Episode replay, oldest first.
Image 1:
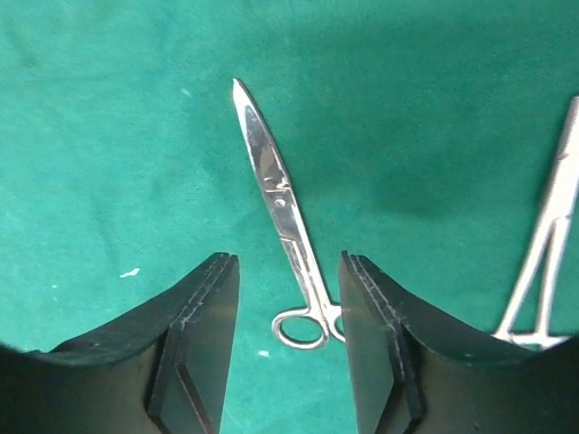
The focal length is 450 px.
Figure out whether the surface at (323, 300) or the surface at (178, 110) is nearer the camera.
the surface at (178, 110)
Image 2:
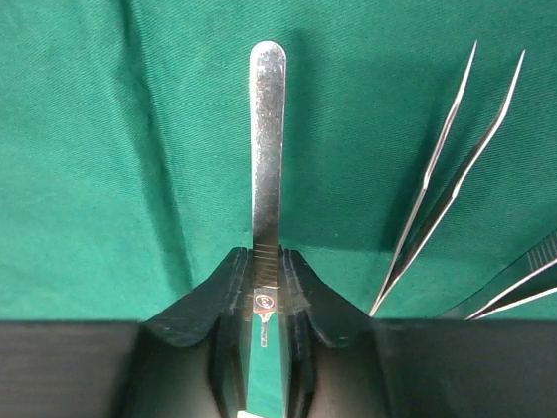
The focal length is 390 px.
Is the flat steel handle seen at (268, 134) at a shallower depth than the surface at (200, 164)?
yes
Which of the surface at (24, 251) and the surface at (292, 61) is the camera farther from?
the surface at (24, 251)
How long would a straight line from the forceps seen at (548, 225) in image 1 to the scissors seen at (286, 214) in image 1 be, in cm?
9.4 cm
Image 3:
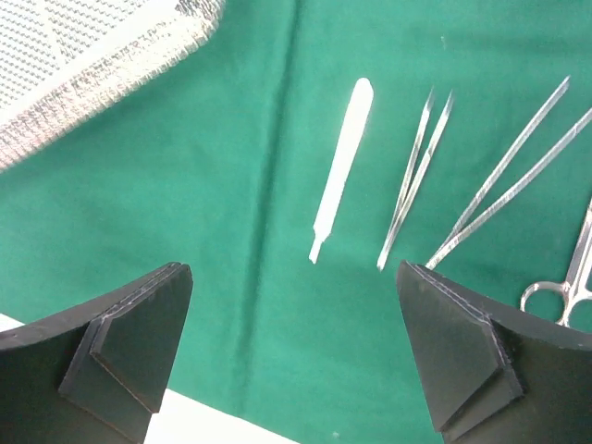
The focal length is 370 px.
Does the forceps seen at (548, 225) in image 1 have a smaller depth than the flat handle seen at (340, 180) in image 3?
yes
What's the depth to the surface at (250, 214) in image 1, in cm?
17.3 cm
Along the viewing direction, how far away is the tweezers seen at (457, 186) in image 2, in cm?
12.0 cm
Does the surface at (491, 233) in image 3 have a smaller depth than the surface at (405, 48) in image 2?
no
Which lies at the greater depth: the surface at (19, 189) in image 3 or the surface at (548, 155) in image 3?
the surface at (19, 189) in image 3
